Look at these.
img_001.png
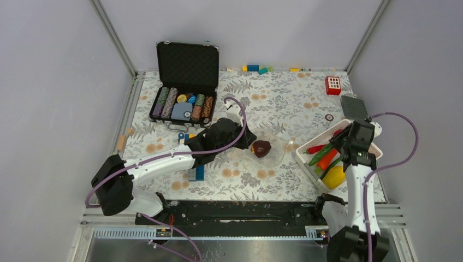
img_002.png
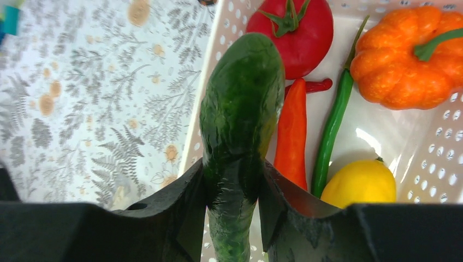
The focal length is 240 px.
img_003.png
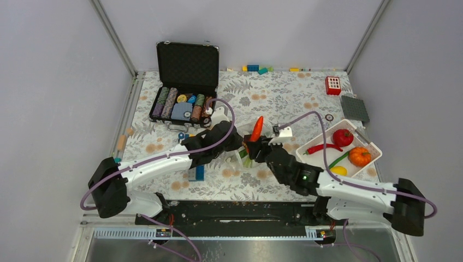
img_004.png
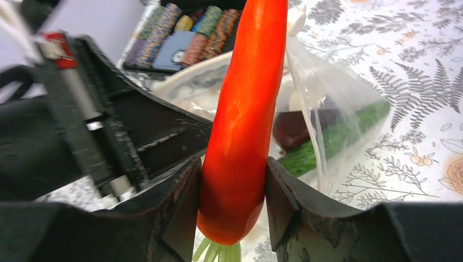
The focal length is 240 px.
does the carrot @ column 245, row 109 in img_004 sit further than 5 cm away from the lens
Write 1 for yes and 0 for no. 1
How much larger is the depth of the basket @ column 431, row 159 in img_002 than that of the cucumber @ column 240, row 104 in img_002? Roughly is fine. ~12 cm
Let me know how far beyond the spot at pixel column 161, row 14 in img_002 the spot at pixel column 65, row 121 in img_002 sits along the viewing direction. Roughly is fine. ~9 cm
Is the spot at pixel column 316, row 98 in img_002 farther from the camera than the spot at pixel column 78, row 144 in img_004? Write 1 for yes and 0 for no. 1
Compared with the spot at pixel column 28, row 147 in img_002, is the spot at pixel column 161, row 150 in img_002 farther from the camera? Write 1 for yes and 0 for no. 0
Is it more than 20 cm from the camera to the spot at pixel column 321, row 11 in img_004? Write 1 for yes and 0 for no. 1
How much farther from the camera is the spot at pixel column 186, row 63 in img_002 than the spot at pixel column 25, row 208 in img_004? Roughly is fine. 28 cm
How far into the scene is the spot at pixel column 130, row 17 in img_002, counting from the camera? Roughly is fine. ~35 cm
